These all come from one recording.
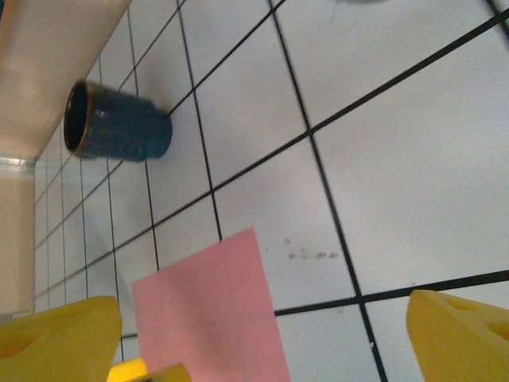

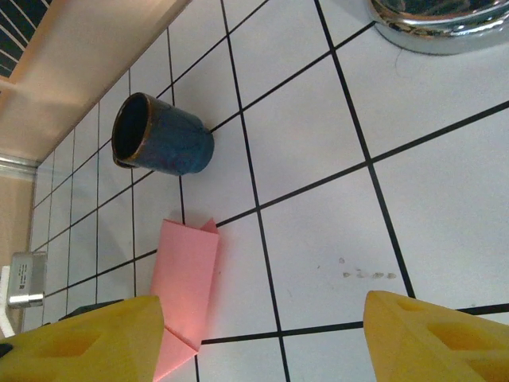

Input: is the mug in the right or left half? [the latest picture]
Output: left
